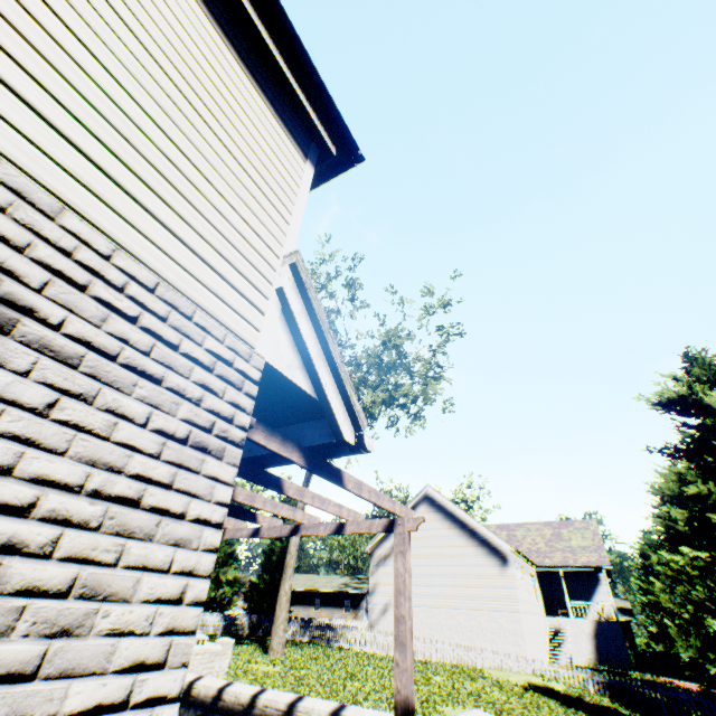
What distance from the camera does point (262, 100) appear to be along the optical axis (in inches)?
143

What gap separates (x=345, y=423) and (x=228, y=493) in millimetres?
1330

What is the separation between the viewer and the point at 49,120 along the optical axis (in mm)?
1750

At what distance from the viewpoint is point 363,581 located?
51625 millimetres

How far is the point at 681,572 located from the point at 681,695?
6483 mm

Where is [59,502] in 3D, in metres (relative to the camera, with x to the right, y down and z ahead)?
(-1.18, 0.57, 1.41)

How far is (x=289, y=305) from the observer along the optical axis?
2977mm

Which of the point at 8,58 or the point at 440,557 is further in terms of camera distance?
the point at 440,557

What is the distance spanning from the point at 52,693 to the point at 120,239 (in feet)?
6.34

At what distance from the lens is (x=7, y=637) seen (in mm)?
1200

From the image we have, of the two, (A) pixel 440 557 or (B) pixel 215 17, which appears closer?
(B) pixel 215 17

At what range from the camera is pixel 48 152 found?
67.2 inches

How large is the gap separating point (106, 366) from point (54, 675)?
3.84 feet

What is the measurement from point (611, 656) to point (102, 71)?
124 ft

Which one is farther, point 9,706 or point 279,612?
point 279,612

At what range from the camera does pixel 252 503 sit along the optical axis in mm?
4602

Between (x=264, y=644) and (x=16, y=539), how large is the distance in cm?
2766

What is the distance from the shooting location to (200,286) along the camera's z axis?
2314 millimetres

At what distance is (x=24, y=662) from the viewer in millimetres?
1219

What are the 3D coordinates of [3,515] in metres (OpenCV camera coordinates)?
(-1.25, 0.56, 1.27)

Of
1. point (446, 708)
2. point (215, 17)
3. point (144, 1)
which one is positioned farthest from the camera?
point (446, 708)

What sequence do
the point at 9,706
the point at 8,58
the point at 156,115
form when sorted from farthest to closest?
the point at 156,115, the point at 8,58, the point at 9,706

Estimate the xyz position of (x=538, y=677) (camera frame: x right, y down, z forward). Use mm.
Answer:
(8777, 15516, 17391)
